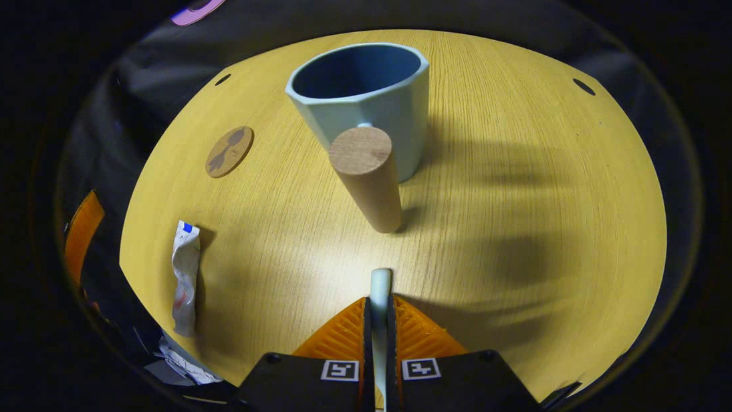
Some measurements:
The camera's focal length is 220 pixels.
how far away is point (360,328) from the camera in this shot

Its depth is about 9.9 cm.

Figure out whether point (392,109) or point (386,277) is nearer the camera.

Looks like point (392,109).

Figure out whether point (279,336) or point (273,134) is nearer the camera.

The closer one is point (279,336).

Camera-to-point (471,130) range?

Around 17.3 cm.

